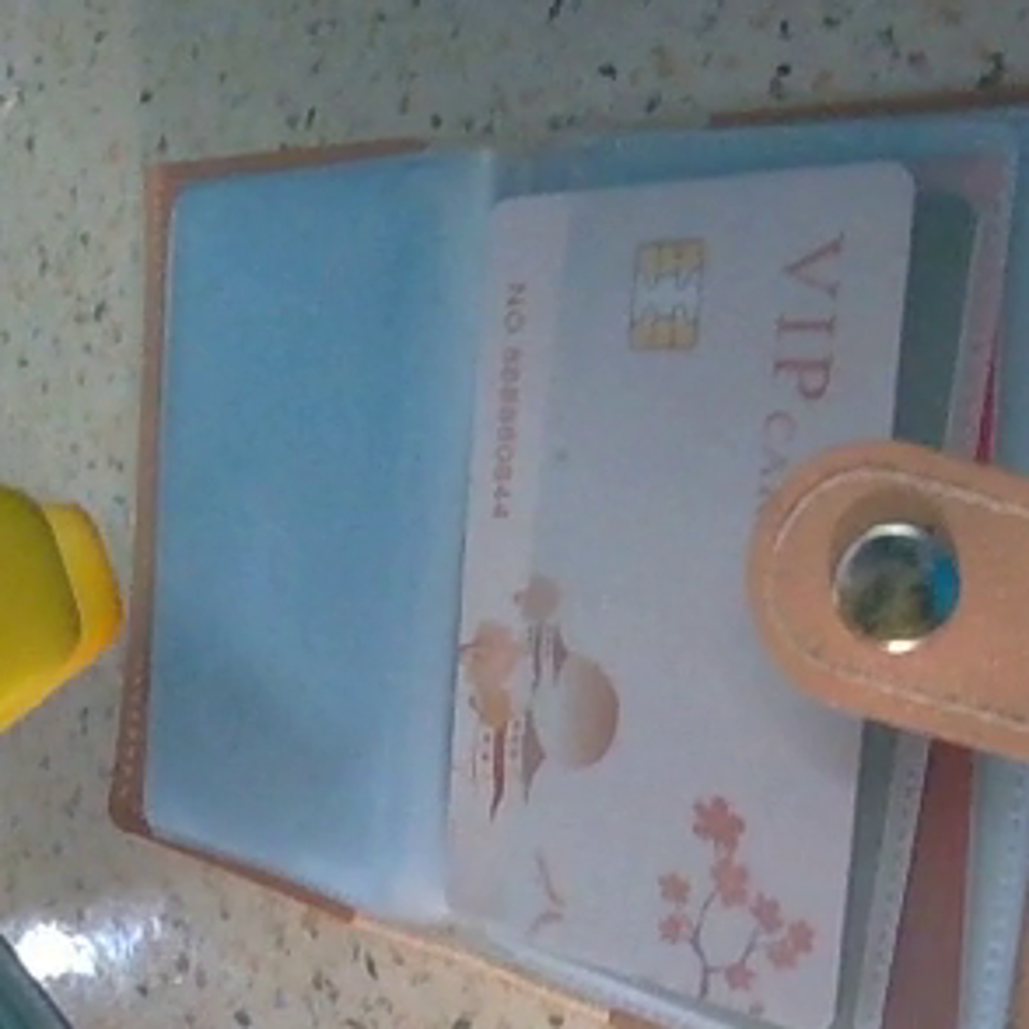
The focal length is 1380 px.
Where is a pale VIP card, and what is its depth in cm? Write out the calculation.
Location: (691, 337)
Edges: (629, 974), (706, 183)
Size in pixels = √((706 - 629)² + (974 - 183)²) = 795 px
Actual size ≈ 8.6 cm
Distance = focal length × actual size / size in pixels = 1380 × 8.6 / 795 = 14.9 cm
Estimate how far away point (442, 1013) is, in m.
0.19
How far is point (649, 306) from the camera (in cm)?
14.9
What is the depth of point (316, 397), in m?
0.18
